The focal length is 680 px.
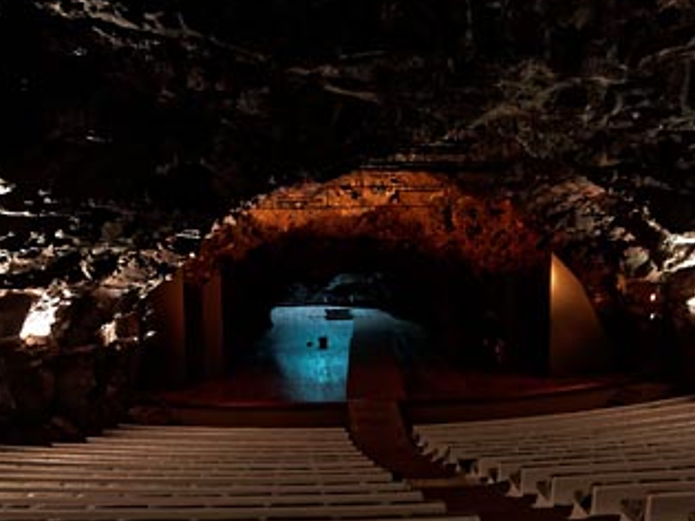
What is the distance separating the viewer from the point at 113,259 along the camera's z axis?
9012mm

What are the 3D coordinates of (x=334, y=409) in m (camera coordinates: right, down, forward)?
(-0.25, 2.77, 12.33)

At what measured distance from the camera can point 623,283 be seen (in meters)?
12.6

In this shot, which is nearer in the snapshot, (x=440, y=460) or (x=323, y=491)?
(x=323, y=491)

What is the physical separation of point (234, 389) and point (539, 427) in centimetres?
666

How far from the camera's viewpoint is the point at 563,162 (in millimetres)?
9403

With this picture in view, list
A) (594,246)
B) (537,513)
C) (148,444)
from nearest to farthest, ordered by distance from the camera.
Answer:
(537,513), (148,444), (594,246)

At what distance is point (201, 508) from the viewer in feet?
13.5

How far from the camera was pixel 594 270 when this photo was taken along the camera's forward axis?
13222mm

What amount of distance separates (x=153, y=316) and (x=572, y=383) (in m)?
8.74

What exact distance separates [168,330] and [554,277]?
330 inches

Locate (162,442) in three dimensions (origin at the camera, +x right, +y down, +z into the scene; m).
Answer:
(-2.51, 2.47, 8.98)

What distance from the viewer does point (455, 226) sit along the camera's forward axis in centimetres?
1470

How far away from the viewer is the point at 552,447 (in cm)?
762

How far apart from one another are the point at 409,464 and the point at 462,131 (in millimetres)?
4106

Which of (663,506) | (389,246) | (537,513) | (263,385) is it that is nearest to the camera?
(663,506)

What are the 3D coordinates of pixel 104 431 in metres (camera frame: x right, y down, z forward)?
(-3.76, 2.66, 10.30)

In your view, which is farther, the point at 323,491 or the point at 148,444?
the point at 148,444

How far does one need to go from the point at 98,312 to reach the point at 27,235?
7.73 ft

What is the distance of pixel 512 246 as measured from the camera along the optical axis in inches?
592

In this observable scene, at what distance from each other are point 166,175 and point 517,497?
5.43 m

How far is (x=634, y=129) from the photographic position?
330 inches

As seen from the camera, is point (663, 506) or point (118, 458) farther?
point (118, 458)
